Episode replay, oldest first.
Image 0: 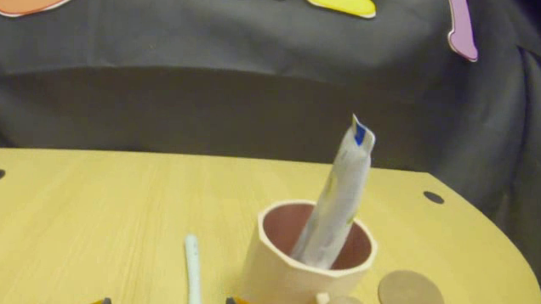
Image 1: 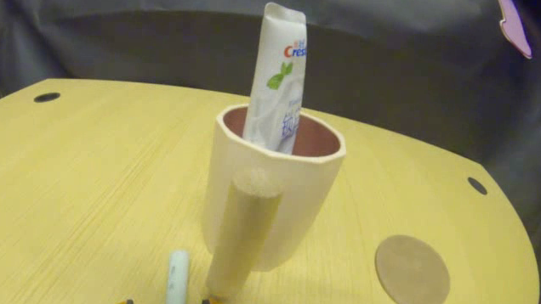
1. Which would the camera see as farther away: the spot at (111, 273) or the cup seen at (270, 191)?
The spot at (111, 273).
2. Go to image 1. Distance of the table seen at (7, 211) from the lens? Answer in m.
0.15 metres.
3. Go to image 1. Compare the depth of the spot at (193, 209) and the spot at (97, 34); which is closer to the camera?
The spot at (193, 209).
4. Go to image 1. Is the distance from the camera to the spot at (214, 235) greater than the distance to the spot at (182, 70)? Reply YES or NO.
NO.
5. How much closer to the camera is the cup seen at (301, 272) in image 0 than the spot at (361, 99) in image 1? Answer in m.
0.40 metres.
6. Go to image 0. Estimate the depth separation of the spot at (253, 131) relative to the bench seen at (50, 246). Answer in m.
0.33 metres.
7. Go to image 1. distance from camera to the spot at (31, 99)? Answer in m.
0.38 metres.
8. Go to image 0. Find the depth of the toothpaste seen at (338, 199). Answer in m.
0.12 metres.
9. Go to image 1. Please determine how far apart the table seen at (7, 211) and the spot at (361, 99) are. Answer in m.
0.59 metres.
